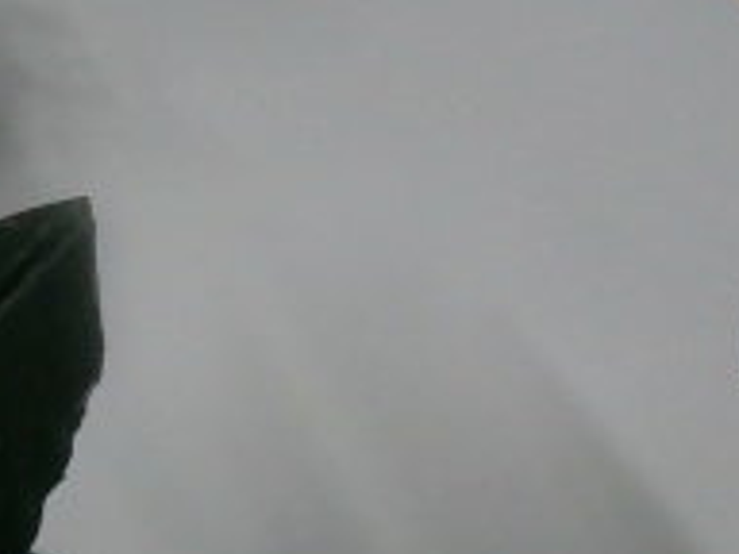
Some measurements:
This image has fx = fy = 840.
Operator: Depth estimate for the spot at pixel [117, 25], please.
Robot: 386 mm.
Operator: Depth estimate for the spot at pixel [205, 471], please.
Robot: 239 mm.
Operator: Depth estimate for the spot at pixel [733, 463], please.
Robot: 252 mm.
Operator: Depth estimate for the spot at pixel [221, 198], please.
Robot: 312 mm.
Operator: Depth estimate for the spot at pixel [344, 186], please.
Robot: 321 mm.
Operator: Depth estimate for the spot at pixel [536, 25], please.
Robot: 406 mm.
